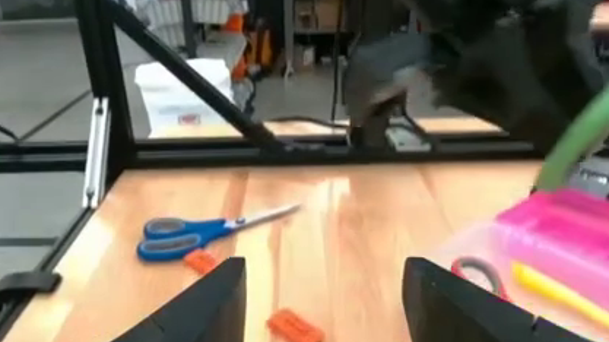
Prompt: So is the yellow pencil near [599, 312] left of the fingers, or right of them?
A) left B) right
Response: B

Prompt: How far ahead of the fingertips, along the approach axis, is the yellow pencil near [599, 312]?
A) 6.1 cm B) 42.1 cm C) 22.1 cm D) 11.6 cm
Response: C

